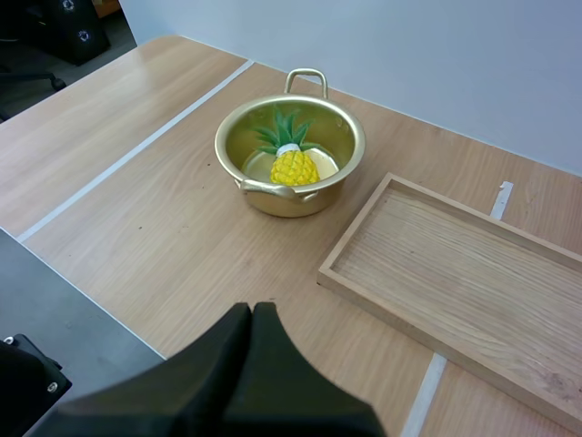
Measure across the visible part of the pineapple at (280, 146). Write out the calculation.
Actual size ≈ 7.2 cm
Opposite edges: (258, 149), (314, 143)
Size in the image = √((314 − 258)² + (149 − 143)²) = 56 px
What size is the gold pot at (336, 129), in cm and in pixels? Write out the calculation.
Actual size ≈ 15.6 cm
Opposite edges: (259, 99), (332, 202)
Size in the image = √((332 − 259)² + (202 − 99)²) = 126 px
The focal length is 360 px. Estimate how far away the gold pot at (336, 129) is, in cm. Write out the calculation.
Distance = focal length × actual size / size in the image = 360 × 15.6 / 126 = 44.6 cm
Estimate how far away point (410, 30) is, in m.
0.437
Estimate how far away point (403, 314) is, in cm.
31.7
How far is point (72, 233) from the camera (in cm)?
40.4
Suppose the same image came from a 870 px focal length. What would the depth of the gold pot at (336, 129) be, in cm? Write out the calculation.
Distance = focal length × actual size / size in the image = 870 × 15.6 / 126 = 107.7 cm
